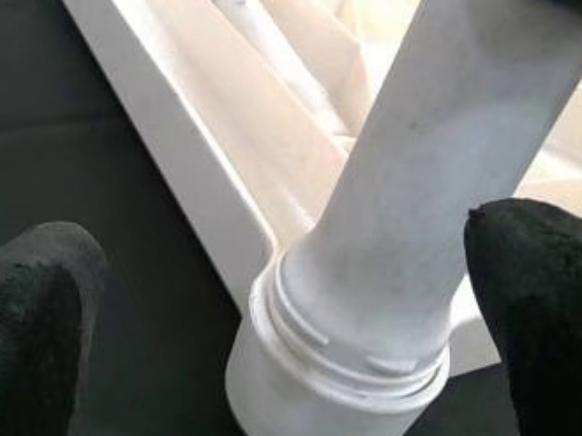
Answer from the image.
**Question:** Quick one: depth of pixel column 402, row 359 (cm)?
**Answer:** 18.3

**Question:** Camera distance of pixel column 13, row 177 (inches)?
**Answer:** 10.4

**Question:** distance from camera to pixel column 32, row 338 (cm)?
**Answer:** 7.0

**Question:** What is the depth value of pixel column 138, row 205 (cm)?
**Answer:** 27.2

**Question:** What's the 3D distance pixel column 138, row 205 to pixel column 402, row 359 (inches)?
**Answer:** 5.1

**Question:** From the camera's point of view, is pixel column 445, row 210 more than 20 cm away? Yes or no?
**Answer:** No

